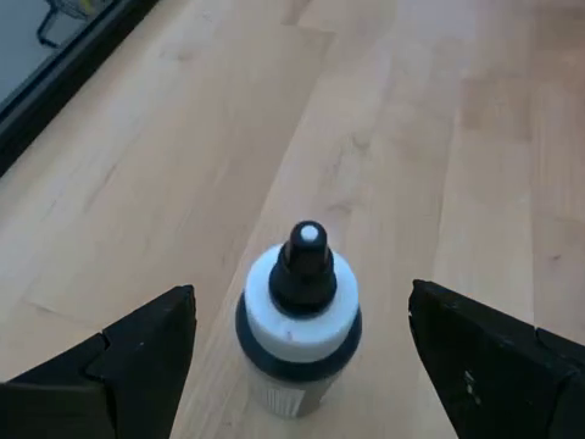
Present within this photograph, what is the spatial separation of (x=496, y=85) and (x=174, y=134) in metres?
0.23

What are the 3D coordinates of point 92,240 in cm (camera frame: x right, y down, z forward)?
(-11.1, 1.2, 21.0)

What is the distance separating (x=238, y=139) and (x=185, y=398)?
156 millimetres

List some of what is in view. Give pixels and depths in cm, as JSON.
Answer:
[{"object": "dark-bodied food coloring bottle", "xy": [300, 304], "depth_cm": 9.2}]

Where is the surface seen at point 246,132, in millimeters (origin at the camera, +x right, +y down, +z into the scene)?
(-30, -57, 258)

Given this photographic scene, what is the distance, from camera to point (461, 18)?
1.086 ft

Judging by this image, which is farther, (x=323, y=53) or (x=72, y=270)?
(x=323, y=53)

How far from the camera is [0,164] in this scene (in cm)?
22.6

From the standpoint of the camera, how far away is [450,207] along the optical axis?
8.98 inches

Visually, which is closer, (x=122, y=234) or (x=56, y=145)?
(x=122, y=234)

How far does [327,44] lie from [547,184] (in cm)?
18.3

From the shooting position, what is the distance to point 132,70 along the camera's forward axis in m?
0.29

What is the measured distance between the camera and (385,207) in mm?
227

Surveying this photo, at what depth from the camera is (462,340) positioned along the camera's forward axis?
8.4cm

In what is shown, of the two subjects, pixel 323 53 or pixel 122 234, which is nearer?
pixel 122 234

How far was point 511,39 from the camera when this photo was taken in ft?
1.03

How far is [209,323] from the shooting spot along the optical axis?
18.7 centimetres

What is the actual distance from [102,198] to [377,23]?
25.4cm
